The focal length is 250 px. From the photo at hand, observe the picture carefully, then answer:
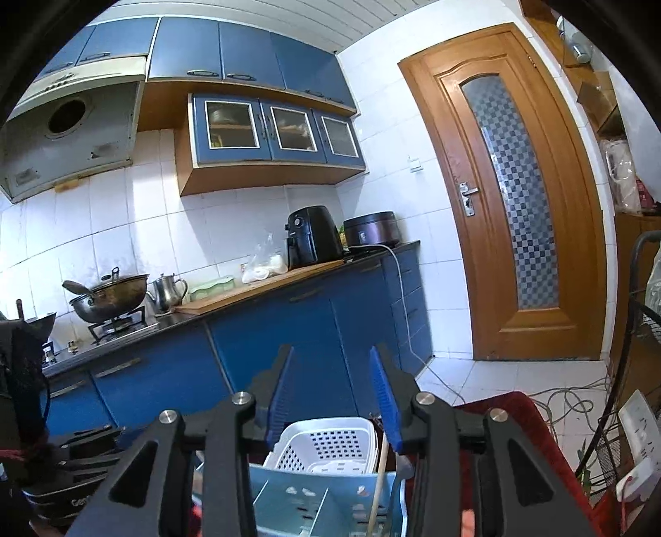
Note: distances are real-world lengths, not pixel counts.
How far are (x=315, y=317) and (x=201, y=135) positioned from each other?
880 mm

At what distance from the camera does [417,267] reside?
1457mm

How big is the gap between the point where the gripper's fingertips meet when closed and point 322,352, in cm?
82.0

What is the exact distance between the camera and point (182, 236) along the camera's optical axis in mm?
1036

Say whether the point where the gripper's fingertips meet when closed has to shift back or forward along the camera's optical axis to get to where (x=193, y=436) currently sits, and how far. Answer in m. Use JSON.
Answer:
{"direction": "back", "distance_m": 0.065}

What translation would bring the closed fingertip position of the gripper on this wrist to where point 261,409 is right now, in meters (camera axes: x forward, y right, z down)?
(-0.055, -0.024, 0.004)

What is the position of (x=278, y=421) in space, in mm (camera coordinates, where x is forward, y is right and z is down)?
(79, -18, 47)

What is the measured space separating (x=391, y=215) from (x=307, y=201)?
554 millimetres

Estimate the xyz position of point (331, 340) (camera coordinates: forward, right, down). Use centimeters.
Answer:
(95.8, 0.1, 20.3)

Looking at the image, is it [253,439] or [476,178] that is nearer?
[253,439]

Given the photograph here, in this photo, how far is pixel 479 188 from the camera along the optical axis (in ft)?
3.536

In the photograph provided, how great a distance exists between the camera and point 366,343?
3.605 ft

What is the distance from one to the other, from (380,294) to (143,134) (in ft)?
4.880

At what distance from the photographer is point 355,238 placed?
1415 millimetres

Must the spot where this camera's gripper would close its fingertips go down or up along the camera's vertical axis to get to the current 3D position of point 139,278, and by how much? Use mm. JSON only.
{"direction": "up", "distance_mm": 66}

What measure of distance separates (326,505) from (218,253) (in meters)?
1.204

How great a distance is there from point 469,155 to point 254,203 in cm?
119.8

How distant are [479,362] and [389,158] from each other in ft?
4.540

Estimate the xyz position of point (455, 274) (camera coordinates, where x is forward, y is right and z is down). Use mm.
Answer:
(1346, 716, -71)

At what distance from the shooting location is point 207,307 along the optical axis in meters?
0.620

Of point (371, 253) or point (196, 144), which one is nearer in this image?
point (196, 144)

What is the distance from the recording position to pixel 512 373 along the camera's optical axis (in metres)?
1.081

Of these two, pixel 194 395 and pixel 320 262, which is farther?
pixel 320 262

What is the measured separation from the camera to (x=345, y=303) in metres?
1.018

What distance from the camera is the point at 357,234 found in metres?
1.399

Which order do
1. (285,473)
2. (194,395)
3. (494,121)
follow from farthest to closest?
(494,121) → (194,395) → (285,473)

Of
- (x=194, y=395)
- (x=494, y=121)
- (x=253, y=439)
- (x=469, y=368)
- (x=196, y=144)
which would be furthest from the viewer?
(x=469, y=368)
